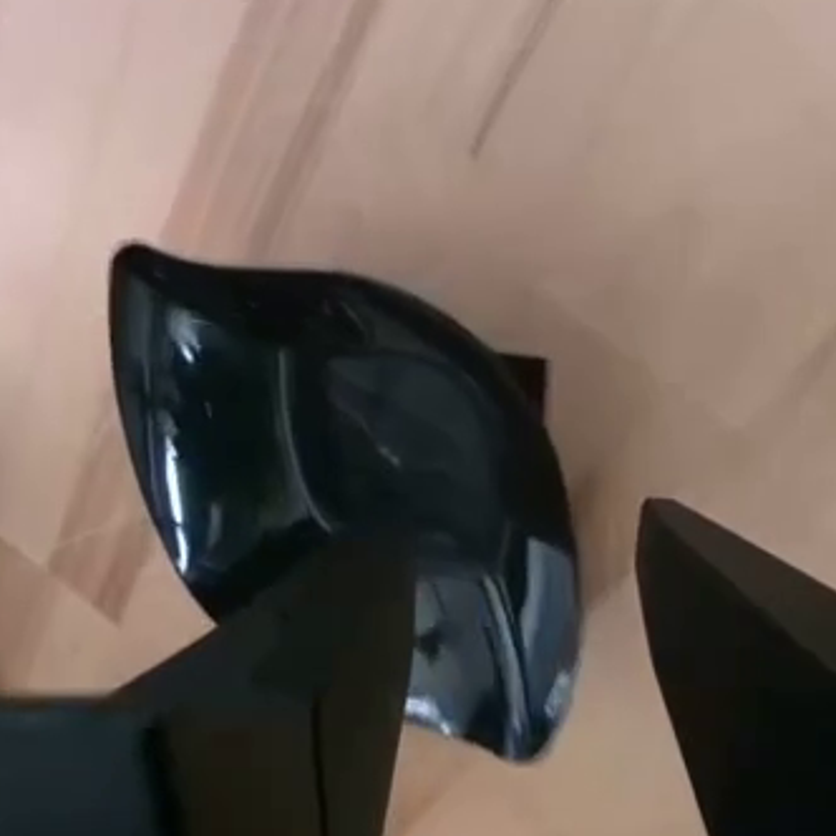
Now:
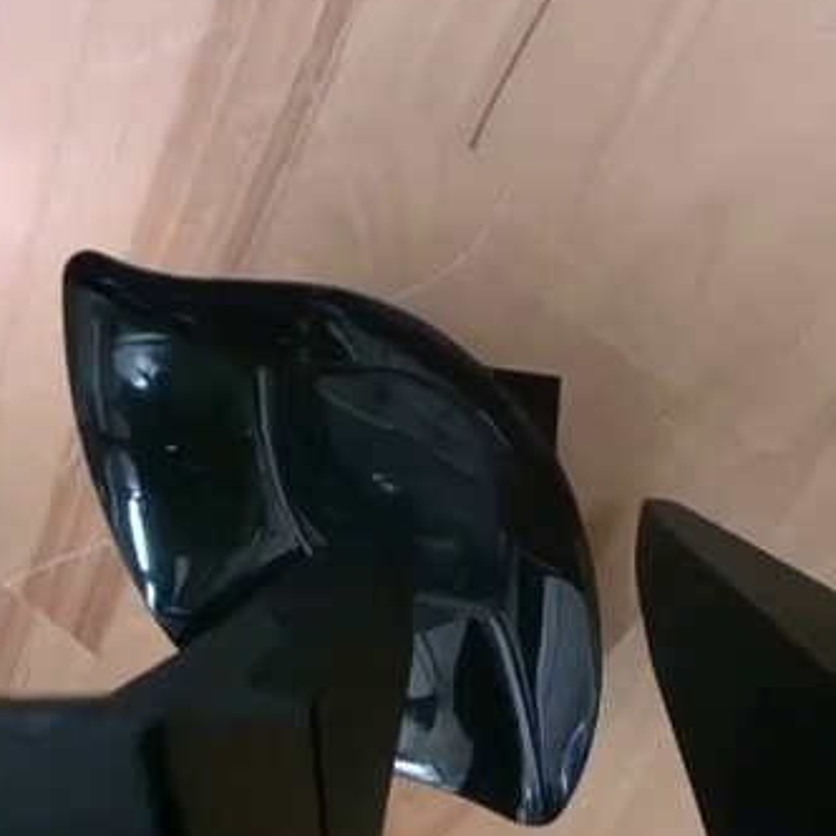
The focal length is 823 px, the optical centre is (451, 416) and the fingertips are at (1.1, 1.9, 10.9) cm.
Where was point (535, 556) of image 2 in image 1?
[520, 523]
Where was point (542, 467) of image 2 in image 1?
[533, 440]
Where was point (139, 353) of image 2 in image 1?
[181, 331]
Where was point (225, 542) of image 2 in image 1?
[256, 497]
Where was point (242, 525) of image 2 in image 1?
[269, 485]
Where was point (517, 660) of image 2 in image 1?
[508, 614]
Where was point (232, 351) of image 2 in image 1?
[259, 334]
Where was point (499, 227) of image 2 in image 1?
[498, 223]
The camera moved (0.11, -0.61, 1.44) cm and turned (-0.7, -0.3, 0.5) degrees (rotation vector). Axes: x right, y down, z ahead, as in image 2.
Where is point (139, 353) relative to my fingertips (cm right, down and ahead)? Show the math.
In image 1: (181, 331)
Lens distortion: small
With the camera's turn undone = (181, 331) rotated by (0.7, 0.3, -0.5) degrees = (185, 323)
Disparity in x = 185 - 139 = 46 px
Pixels from centre = 185 - 451 = -266 px
Depth = (focal length × move right - pixels from centre × move ahead) / disparity = (823 × 0.11 - (-266) × 1.44) / 46 = (90.53 - (-383.04)) / 46 = 473.57 / 46 = 10.3 cm
Right of the camera = (x - centre x) × depth / focal length = (139 - 451) × 10.3 / 823 = -3.9 cm
Down from the camera = (y - centre y) × depth / focal length = (353 - 416) × 10.3 / 823 = -0.8 cm
From the fingertips = (right, down, depth) - fingertips = (-3.9, -0.8, 10.3) - (1.1, 1.9, 10.9) = (-5.0, -2.7, -0.6) cm
If I closed now, would that point be between the fingertips? no
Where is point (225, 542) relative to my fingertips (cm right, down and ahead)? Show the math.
In image 1: (256, 497)
Lens distortion: small
With the camera's turn undone = (256, 497) rotated by (0.7, 0.3, -0.5) degrees = (261, 488)
Disparity in y = 488 - 542 = -54 px
Pixels from centre = 488 - 416 = 72 px
Depth = (focal length × move down - pixels from centre × move ahead) / disparity = (823 × (-0.61) - 72 × 1.44) / (-54) = (-502.03 - 103.68) / (-54) = -605.71 / (-54) = 11.2 cm
Right of the camera = (x - centre x) × depth / focal length = (225 - 451) × 11.2 / 823 = -3.1 cm
Down from the camera = (y - centre y) × depth / focal length = (542 - 416) × 11.2 / 823 = 1.7 cm
From the fingertips = (right, down, depth) - fingertips = (-3.1, 1.7, 11.2) - (1.1, 1.9, 10.9) = (-4.2, -0.2, 0.3) cm
If I closed now, would that point be between the fingertips? maybe
